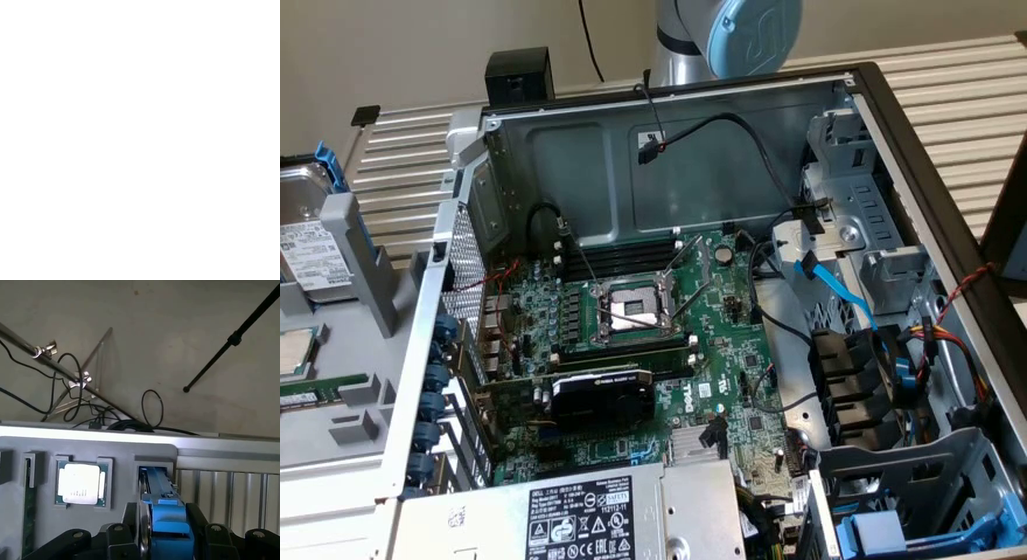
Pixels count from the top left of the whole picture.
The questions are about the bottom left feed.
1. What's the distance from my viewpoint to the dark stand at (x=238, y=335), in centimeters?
64.2 centimeters
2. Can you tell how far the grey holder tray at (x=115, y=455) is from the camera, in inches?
10.1 inches
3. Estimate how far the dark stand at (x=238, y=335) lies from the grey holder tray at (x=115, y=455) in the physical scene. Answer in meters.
0.565 meters
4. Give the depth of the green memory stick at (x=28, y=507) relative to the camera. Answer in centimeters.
24.0 centimeters
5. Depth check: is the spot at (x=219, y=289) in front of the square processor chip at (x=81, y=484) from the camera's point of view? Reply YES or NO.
NO
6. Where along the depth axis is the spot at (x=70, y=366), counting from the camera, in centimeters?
110.3 centimeters
